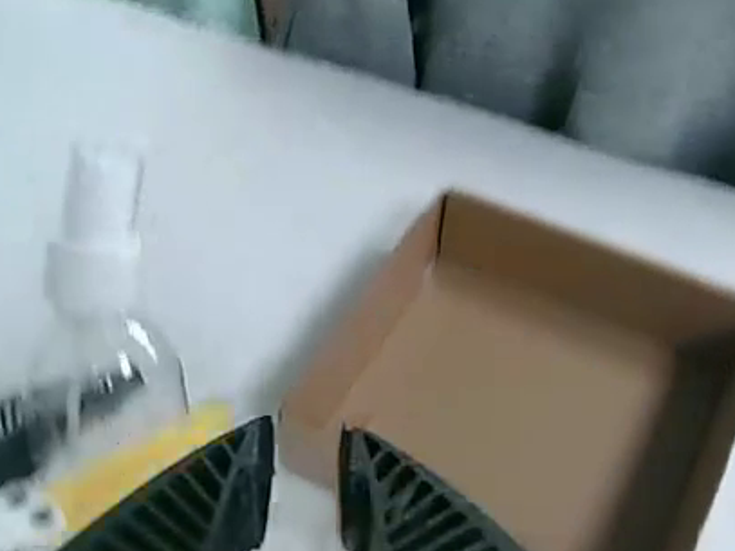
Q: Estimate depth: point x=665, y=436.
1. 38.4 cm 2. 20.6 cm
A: 1
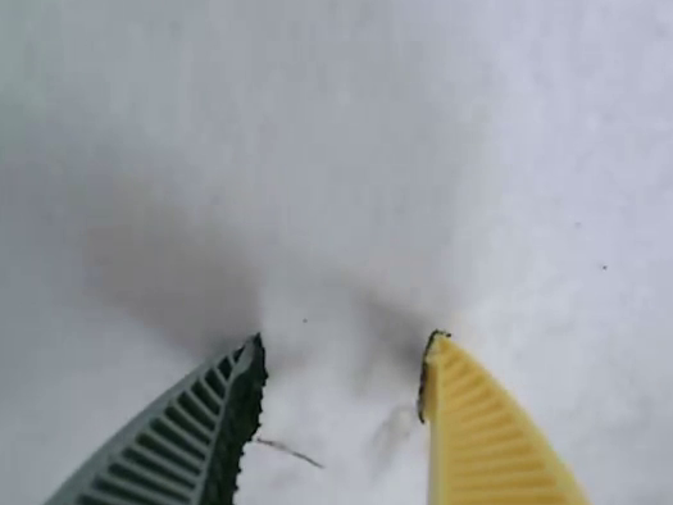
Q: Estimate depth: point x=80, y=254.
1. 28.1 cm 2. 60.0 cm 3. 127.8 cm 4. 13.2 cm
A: 4
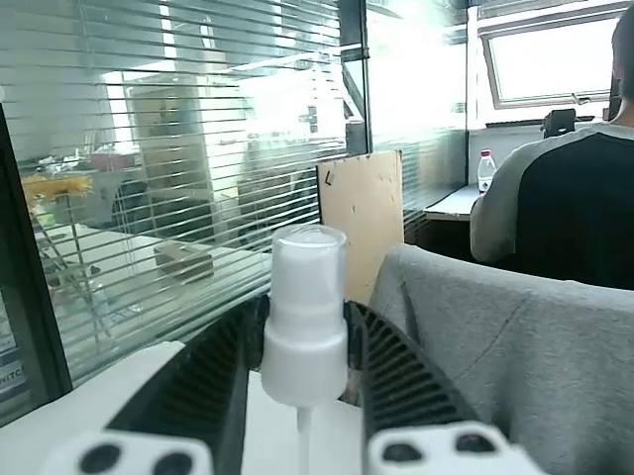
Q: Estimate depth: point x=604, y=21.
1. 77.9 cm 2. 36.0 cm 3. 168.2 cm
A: 3
